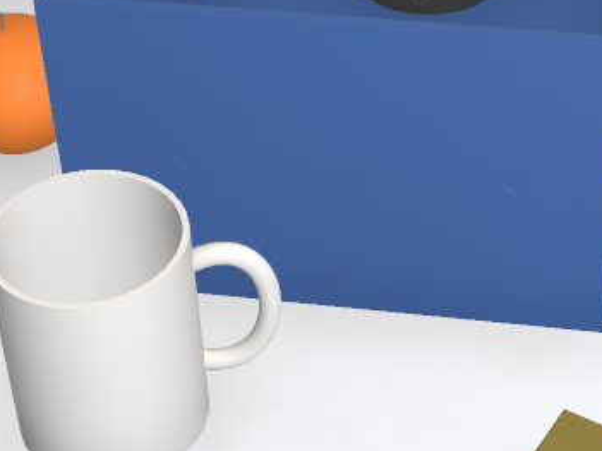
Relative to the camera, the mug at pixel 115,354 sits at a depth of 74.6cm.
The camera depth at the point at 204,127 is 81.3cm.
The camera depth at the point at 323,76 is 78.1cm.
The point at 463,300 is at a depth of 85.6cm.
The picture puts the point at 88,16 at a depth of 78.2cm.
The depth of the point at 501,198 is 80.9cm.
Along the camera's viewing axis, the point at 304,62 is 77.8cm out.
